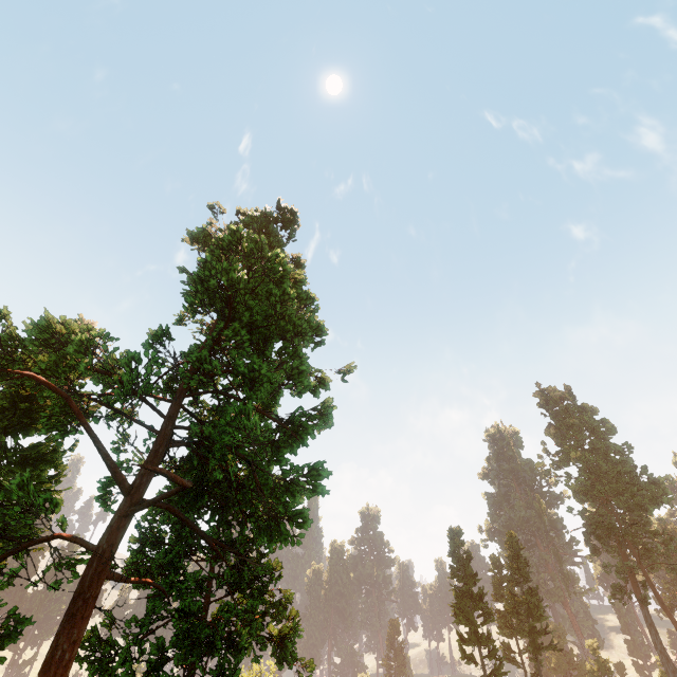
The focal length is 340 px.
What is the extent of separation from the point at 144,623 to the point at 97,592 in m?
9.78

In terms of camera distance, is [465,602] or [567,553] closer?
[465,602]

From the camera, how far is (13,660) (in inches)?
3068

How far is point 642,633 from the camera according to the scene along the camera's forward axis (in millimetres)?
76062

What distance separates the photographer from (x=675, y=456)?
77.2 m

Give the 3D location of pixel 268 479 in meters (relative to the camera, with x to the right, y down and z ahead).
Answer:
(-3.37, 6.77, 16.23)

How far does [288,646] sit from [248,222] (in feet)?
79.0

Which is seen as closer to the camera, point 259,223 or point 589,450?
point 259,223

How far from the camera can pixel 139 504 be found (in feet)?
42.3

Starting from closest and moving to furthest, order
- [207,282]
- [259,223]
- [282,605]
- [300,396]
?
[207,282]
[300,396]
[282,605]
[259,223]

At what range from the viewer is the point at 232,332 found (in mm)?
15742

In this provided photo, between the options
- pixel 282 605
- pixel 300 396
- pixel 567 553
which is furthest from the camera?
pixel 567 553

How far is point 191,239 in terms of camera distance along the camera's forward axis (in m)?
20.4

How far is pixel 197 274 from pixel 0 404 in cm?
1089

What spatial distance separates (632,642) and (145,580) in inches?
4278

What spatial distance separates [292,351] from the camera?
725 inches

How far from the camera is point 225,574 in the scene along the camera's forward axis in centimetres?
1808

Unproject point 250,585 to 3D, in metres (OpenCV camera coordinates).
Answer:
(-5.05, 14.11, 19.34)

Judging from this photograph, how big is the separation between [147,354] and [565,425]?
6129 cm

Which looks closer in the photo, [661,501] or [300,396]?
[300,396]

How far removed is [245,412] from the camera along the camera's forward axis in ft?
39.5

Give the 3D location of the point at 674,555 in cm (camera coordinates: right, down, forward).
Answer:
(5507, 3564, 5550)

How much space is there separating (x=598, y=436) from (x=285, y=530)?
2416 inches
